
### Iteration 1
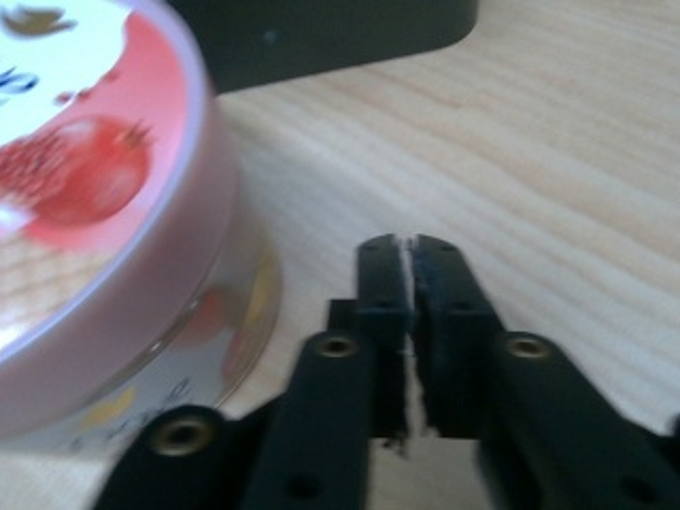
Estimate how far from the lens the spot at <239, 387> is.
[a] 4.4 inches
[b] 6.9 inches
a
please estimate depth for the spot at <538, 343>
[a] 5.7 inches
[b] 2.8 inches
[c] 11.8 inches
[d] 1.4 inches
b
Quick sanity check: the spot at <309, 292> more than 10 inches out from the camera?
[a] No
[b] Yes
a

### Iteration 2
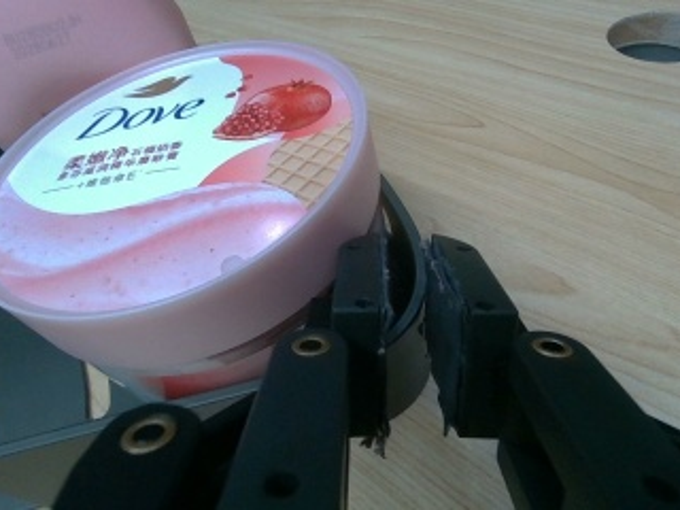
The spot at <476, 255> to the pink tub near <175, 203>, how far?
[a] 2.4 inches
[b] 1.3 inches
a
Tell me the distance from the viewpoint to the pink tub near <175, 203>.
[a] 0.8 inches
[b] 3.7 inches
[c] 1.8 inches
b
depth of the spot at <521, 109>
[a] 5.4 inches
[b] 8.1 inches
b
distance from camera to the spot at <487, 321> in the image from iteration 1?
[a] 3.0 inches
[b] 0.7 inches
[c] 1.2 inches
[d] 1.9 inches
a
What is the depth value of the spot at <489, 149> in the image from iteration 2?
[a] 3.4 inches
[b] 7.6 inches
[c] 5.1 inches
b
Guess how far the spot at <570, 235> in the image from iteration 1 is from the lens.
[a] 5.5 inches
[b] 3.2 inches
a
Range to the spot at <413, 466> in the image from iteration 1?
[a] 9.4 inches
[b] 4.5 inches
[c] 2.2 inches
b
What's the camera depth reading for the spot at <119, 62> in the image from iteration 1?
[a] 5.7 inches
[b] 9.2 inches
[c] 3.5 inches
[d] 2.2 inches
c
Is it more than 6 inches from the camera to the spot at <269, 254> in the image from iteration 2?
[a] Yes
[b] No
b
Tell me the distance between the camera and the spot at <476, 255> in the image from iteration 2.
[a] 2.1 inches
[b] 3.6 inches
b
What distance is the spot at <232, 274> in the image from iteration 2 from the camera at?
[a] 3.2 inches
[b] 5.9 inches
a
